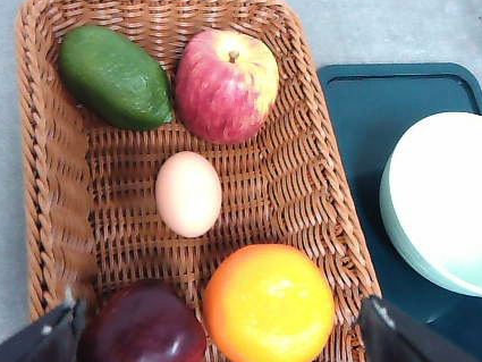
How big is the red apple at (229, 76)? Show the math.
Actual size: about 7.5 cm
Edge pixels: (208, 140), (243, 34)
Size in the image = sqrt((243 - 208)^2 + (140 - 34)^2) = 112 px
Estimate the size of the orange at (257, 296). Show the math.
Actual size: about 7.4 cm
Edge pixels: (223, 262), (317, 356)
Size in the image = sqrt((317 - 223)^2 + (356 - 262)^2) = 133 px
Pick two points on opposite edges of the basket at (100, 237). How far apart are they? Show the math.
Actual size: about 19.7 cm
Edge pixels: (27, 227), (354, 210)
Size in the image = sqrt((354 - 27)^2 + (227 - 210)^2) = 327 px
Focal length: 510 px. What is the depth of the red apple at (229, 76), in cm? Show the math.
Distance = focal length * actual size / size in the image = 510 * 7.5 / 112 = 34.2 cm
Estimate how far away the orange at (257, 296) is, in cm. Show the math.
Distance = focal length * actual size / size in the image = 510 * 7.4 / 133 = 28.4 cm
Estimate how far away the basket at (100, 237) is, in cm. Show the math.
Distance = focal length * actual size / size in the image = 510 * 19.7 / 327 = 30.7 cm
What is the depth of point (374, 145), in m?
0.431
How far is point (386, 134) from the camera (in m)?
0.438
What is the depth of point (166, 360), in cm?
26.7
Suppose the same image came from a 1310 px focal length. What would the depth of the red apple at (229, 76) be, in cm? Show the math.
Distance = focal length * actual size / size in the image = 1310 * 7.5 / 112 = 87.7 cm
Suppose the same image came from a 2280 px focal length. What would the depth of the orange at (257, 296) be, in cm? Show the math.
Distance = focal length * actual size / size in the image = 2280 * 7.4 / 133 = 126.9 cm
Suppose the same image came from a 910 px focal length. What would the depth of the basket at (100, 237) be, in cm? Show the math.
Distance = focal length * actual size / size in the image = 910 * 19.7 / 327 = 54.8 cm
